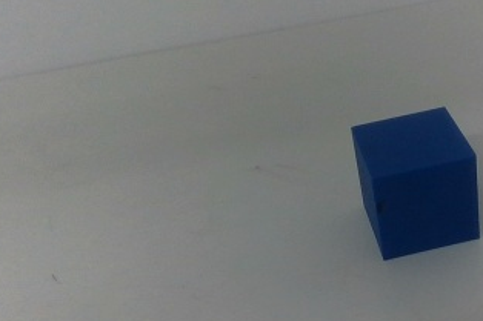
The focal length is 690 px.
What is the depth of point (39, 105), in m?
0.57
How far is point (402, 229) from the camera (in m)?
0.34
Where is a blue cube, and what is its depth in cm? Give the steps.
Pixel: (416, 182)
Endpoints: (405, 116), (434, 248)
Size in the image = √((434 − 405)² + (248 − 116)²) = 135 px
True size ≈ 6.9 cm
Distance from the camera = focal length × true size / size in the image = 690 × 6.9 / 135 = 35.3 cm
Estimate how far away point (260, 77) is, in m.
0.55
